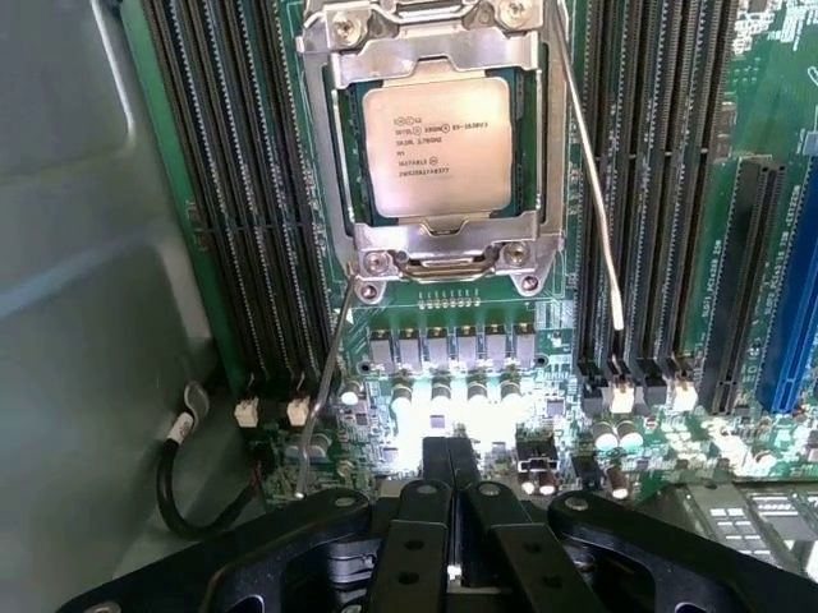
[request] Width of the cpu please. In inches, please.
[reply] Roughly 1.7 inches.
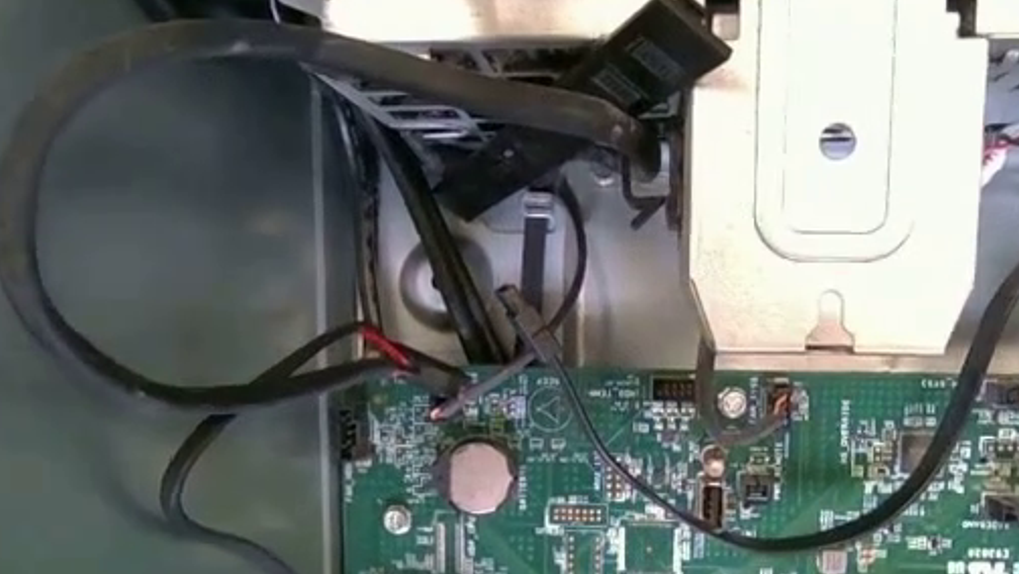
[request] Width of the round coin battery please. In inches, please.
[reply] Roughly 0.9 inches.
